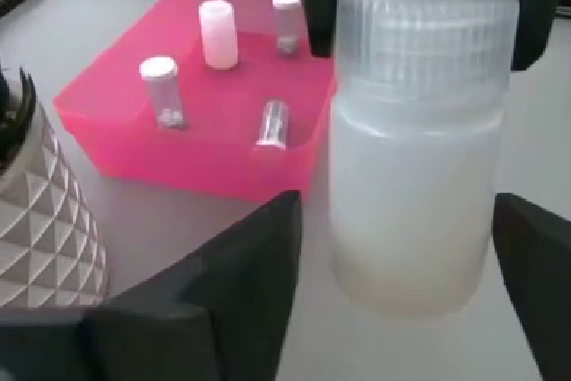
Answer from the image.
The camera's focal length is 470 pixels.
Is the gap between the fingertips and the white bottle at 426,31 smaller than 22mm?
no
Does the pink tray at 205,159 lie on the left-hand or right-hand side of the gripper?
left
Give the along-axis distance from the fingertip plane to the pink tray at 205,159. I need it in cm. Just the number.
19.5
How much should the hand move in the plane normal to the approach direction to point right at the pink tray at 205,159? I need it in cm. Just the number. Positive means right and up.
-11.3, -7.2
